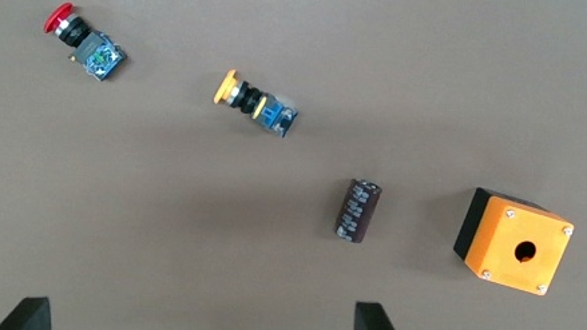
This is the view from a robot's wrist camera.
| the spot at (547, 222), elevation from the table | 6.2 cm |
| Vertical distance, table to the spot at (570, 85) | 0.0 cm |
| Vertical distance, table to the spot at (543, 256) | 6.2 cm |
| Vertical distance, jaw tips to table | 38.1 cm |
